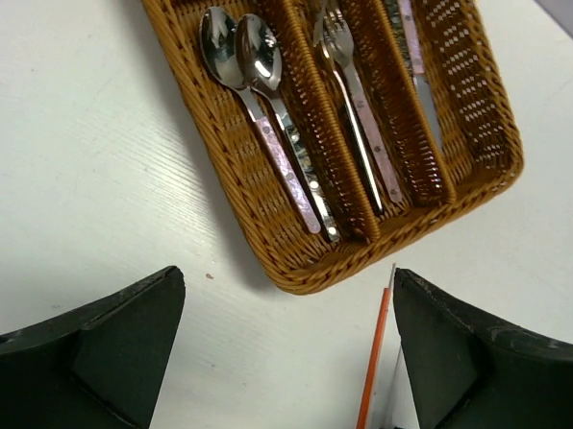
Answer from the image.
[request] Is the fingertip distance to the fork seen at x=336, y=48 shorter than 0.4 m? True or false?
[reply] true
